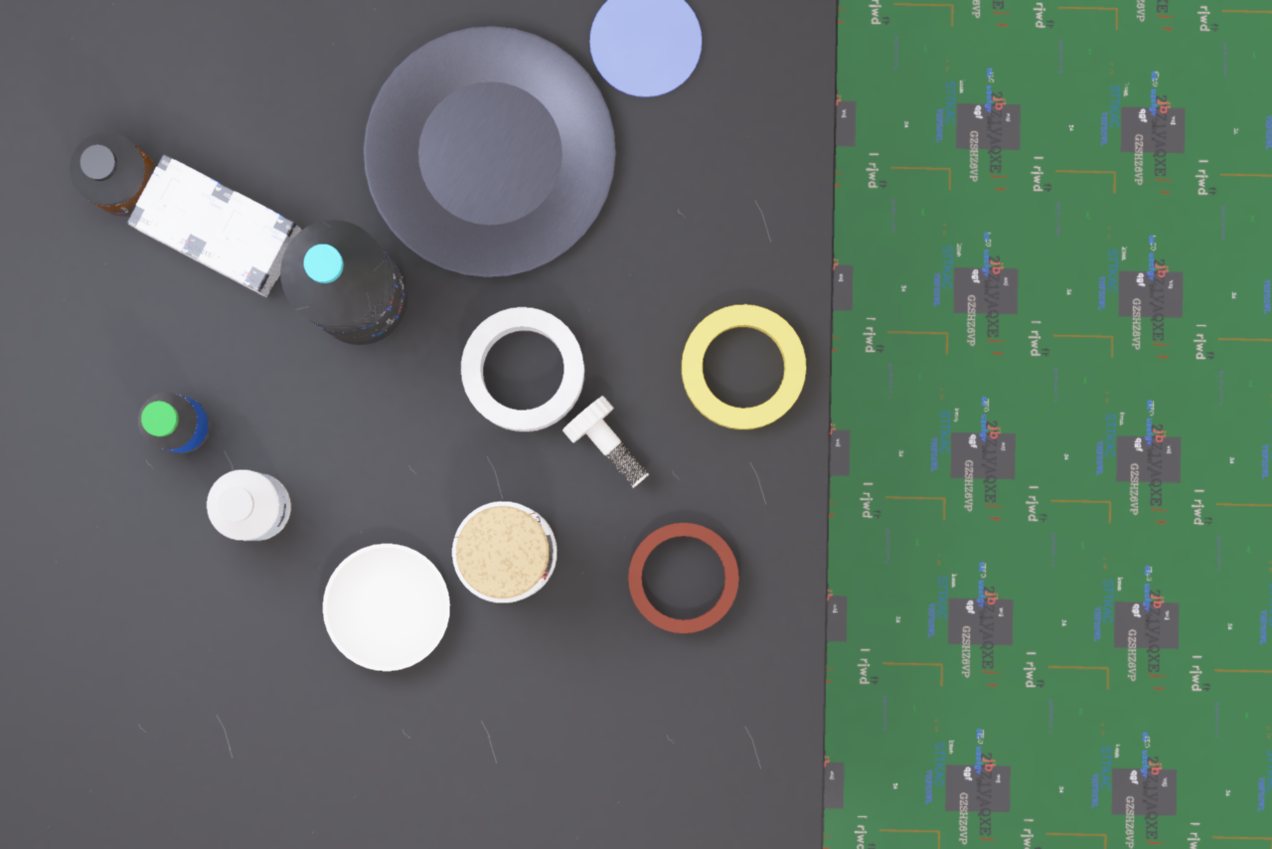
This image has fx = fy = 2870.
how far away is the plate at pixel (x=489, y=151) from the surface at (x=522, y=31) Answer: A string stretched from the surface at (x=522, y=31) to the plate at pixel (x=489, y=151) would measure 0.11 meters.
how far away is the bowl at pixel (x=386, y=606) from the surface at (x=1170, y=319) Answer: A string stretched from the surface at (x=1170, y=319) to the bowl at pixel (x=386, y=606) would measure 1.34 meters.
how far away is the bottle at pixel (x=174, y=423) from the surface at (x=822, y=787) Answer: A string stretched from the surface at (x=822, y=787) to the bottle at pixel (x=174, y=423) would measure 0.67 meters.
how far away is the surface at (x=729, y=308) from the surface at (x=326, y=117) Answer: A string stretched from the surface at (x=326, y=117) to the surface at (x=729, y=308) would measure 0.41 meters.
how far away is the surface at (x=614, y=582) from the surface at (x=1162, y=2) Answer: A string stretched from the surface at (x=1162, y=2) to the surface at (x=614, y=582) would measure 1.36 meters.
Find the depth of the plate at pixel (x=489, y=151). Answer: The z-distance from the camera to the plate at pixel (x=489, y=151) is 2.63 meters.
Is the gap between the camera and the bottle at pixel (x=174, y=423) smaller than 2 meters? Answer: No
